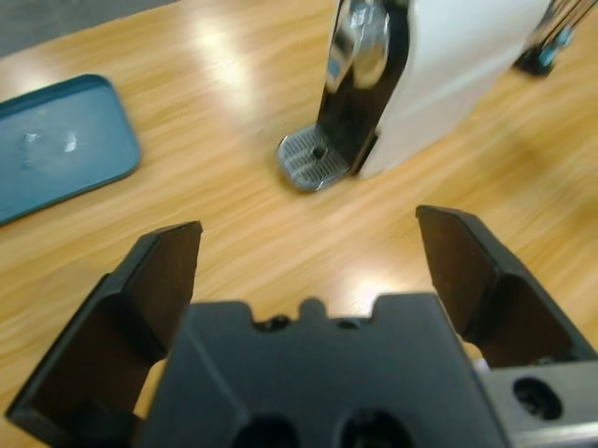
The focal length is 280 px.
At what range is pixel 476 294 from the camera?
80mm

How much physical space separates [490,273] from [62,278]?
0.393 meters

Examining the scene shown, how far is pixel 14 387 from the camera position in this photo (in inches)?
10.41

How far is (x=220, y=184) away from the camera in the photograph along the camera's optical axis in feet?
1.192

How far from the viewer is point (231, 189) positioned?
363 mm

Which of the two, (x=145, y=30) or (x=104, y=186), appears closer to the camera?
(x=104, y=186)

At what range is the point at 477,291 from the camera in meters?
0.080

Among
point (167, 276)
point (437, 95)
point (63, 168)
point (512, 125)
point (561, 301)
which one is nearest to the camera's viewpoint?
point (167, 276)

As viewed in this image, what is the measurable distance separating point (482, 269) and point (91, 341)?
0.103 metres

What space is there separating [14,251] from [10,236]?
0.020 m

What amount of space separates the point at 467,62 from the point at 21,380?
0.534 m

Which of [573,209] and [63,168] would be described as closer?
[63,168]

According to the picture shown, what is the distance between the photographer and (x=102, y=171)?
1.126 ft

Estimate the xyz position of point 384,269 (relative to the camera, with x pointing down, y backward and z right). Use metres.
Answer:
(0.035, -0.361, 0.103)

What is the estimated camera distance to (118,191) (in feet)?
1.117

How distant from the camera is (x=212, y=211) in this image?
0.351m

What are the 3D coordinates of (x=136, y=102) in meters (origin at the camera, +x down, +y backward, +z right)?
(-0.193, -0.381, -0.232)
